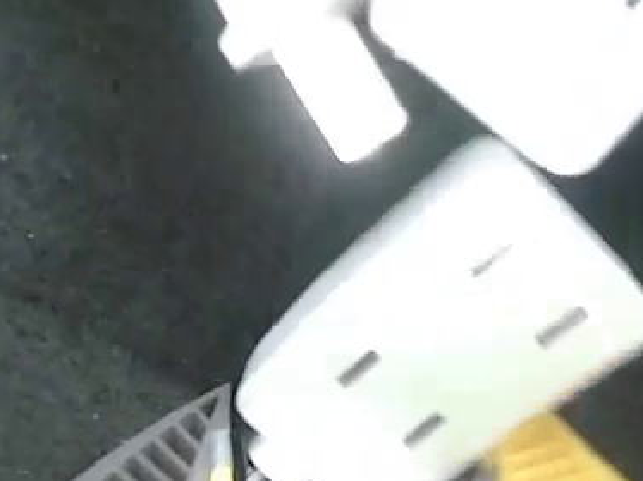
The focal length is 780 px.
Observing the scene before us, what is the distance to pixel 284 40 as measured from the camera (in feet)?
0.285

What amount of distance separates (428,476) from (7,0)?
8.4 cm

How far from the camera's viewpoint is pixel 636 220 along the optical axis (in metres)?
0.109

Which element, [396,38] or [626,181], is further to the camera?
[626,181]

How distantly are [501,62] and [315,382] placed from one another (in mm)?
43

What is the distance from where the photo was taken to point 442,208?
8.8 centimetres

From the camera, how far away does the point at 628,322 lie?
91 millimetres

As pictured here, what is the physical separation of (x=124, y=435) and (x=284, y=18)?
0.073 m

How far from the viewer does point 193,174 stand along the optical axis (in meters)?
0.111

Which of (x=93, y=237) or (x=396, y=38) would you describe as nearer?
(x=396, y=38)

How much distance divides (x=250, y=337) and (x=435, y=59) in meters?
0.052

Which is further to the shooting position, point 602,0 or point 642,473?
point 642,473

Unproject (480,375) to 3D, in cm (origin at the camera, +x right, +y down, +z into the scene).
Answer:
(1.9, 1.6, 9.4)

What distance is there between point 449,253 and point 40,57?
62mm

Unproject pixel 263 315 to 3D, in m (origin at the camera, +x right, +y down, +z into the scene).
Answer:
(-0.009, 0.011, 0.116)

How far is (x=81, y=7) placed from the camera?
0.105 m

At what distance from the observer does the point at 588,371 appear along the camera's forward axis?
9.3cm

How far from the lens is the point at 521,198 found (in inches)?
3.46

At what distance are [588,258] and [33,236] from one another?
7.7cm

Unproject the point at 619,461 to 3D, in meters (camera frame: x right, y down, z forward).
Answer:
(0.046, 0.034, 0.121)

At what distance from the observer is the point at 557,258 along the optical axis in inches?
3.52
